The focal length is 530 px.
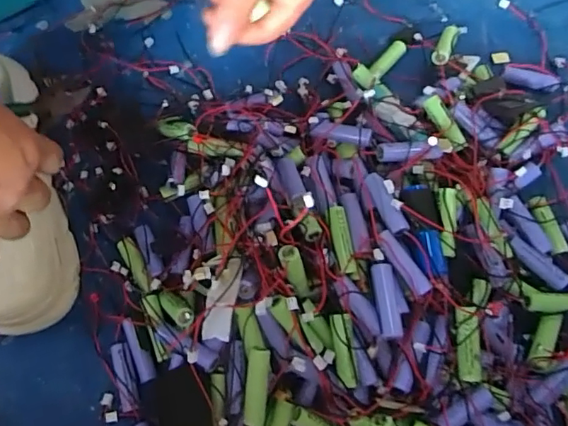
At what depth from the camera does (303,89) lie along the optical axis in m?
0.49

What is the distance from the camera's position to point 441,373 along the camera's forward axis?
387 millimetres

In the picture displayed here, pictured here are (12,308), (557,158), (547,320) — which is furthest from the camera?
(557,158)

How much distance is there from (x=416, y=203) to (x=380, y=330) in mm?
95

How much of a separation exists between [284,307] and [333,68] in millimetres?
245

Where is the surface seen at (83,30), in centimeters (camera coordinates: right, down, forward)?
(-19.2, -17.6, 48.5)

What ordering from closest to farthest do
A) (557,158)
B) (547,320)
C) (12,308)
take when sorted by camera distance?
(12,308)
(547,320)
(557,158)

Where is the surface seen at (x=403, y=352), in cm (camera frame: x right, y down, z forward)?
(8.1, 9.6, 37.6)

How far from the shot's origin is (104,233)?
0.42 m

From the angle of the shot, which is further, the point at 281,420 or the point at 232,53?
the point at 232,53

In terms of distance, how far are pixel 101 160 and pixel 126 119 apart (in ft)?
0.14

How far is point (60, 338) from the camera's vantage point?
0.40m

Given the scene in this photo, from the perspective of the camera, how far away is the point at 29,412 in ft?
1.23

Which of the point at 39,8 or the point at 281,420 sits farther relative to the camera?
the point at 39,8

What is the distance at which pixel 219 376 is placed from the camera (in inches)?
14.56

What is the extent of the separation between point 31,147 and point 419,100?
33.0 centimetres

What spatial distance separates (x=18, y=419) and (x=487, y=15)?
554 millimetres

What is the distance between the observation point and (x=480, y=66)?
1.668ft

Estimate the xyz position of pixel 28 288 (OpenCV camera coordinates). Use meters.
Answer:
(-0.177, 0.052, 0.346)

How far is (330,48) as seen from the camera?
1.644 feet

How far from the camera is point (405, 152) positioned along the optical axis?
41.4 cm

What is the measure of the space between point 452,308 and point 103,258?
10.56 inches

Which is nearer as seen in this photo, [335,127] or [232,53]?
[335,127]
